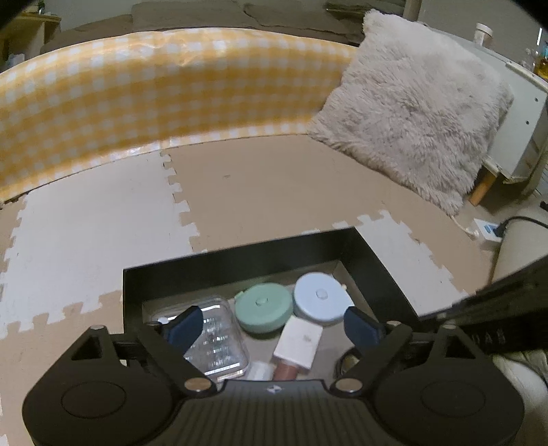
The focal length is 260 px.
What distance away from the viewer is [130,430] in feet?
0.126

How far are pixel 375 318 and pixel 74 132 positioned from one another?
498mm

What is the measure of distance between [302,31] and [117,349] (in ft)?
6.116

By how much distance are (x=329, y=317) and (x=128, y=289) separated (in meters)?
0.164

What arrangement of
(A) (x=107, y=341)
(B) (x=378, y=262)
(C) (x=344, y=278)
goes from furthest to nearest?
(C) (x=344, y=278) > (B) (x=378, y=262) > (A) (x=107, y=341)

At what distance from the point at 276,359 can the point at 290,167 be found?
0.323 metres

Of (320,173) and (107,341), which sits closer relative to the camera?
(107,341)

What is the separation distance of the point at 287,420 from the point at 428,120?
488 mm

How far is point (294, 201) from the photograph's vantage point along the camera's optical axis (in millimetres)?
353

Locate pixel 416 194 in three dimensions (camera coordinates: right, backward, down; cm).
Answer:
(27.8, -43.2, -10.7)

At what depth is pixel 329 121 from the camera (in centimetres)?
48.5

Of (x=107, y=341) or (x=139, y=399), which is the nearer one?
(x=139, y=399)

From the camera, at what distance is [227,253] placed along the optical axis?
0.191 meters

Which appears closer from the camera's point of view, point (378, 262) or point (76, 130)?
point (378, 262)

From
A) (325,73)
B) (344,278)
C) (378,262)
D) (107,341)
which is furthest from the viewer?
(325,73)

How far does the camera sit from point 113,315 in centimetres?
20.3

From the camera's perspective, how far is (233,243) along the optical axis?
286 mm

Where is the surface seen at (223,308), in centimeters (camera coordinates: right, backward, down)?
(-4.4, -22.3, 5.3)

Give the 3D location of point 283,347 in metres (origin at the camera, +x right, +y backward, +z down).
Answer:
(0.008, -0.187, 0.075)

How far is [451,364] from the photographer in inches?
2.32

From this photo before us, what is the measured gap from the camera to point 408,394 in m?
0.051

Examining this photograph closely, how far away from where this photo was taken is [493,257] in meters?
0.351

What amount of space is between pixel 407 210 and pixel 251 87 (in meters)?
0.348
